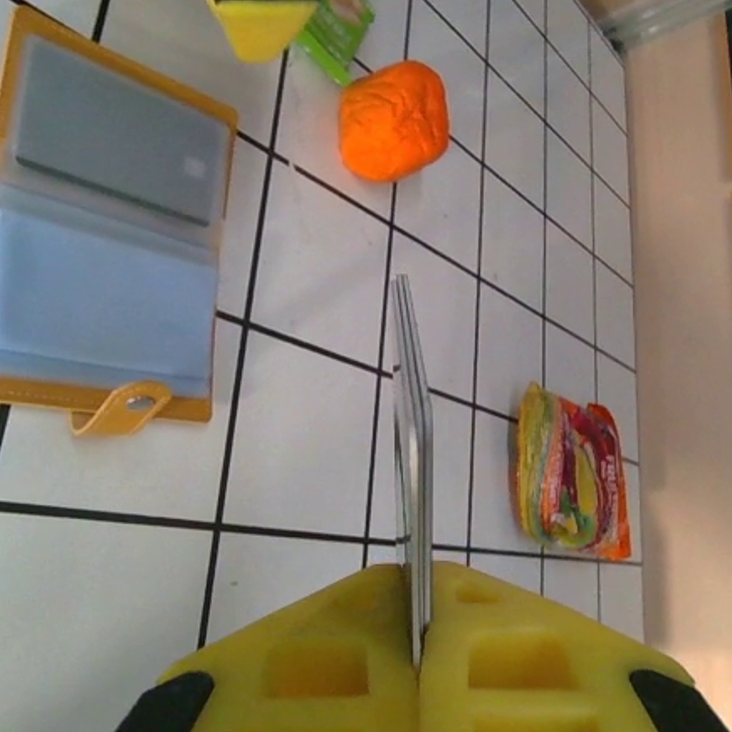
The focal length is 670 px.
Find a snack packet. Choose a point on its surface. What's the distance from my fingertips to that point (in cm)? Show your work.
Where the fingertips would meet: pixel (413, 601), depth ≈ 9.3 cm
Snack packet: pixel (569, 470), depth ≈ 47.7 cm
Forward = object depth − fingertip depth = 47.7 − 9.3 = 38.4 cm
Right of the fingertips ≈ 12.1 cm
Down from the fingertips ≈ 4.8 cm
Distance = √(forward² + right² + down²) = √(38.4² + 12.1² + 4.8²) = 40.5 cm
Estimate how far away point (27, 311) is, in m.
0.246
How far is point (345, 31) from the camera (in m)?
0.400
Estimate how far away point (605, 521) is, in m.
0.504
